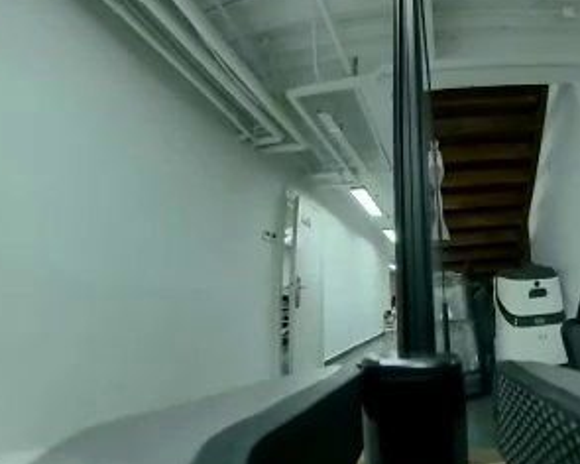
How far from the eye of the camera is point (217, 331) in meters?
2.240

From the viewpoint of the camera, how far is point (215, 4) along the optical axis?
1574 mm

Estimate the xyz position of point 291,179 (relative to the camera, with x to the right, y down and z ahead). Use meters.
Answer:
(0.008, -0.540, 3.182)

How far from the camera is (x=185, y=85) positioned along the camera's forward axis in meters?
1.976

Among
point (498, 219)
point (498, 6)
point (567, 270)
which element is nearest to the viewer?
point (498, 6)

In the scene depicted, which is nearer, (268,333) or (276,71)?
(276,71)

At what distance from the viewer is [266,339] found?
2.719m

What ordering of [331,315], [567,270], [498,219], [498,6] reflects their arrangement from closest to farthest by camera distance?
[498,6] → [567,270] → [498,219] → [331,315]

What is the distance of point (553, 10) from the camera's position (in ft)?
3.228

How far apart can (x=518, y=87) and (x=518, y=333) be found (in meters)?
1.895

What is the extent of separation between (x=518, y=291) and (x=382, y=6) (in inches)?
86.16

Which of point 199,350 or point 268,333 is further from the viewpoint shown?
point 268,333

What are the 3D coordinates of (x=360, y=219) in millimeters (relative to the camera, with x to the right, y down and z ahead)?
(903, -163, 3835)

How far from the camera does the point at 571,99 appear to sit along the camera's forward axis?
125.4 cm

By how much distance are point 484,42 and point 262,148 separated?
1981 mm

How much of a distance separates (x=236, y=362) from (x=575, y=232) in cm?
274.1

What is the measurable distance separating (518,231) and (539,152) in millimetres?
959

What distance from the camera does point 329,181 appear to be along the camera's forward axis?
10.992ft

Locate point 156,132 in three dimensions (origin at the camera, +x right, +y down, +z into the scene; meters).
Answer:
(-0.829, -0.569, 1.830)

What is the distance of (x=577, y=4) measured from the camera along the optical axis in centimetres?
86.9

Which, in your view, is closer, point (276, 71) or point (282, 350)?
point (276, 71)

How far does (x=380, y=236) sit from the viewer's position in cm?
385.2

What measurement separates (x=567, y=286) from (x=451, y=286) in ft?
3.118
